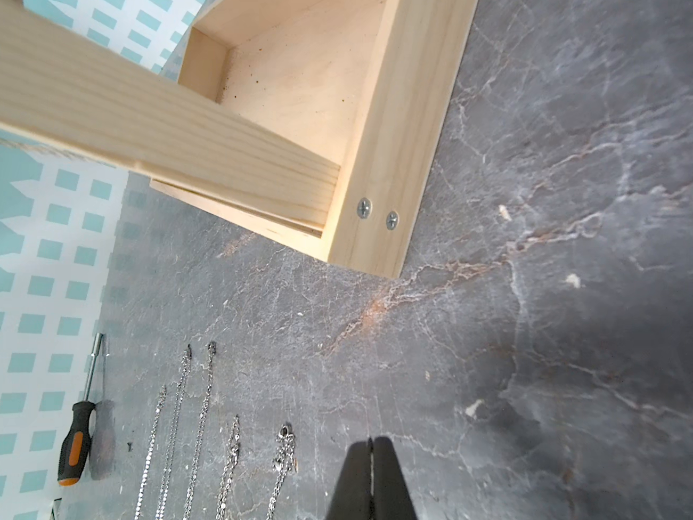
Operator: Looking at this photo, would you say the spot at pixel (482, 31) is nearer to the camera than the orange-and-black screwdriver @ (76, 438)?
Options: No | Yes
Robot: Yes
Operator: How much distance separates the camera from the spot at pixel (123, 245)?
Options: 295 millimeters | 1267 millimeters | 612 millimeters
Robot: 612 millimeters
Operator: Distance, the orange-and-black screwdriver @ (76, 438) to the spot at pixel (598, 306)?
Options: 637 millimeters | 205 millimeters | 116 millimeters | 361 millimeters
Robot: 637 millimeters
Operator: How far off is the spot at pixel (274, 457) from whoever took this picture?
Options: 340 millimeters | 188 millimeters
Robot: 188 millimeters
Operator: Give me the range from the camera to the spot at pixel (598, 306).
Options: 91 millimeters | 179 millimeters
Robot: 91 millimeters
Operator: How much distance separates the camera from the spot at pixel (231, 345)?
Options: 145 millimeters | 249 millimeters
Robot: 249 millimeters
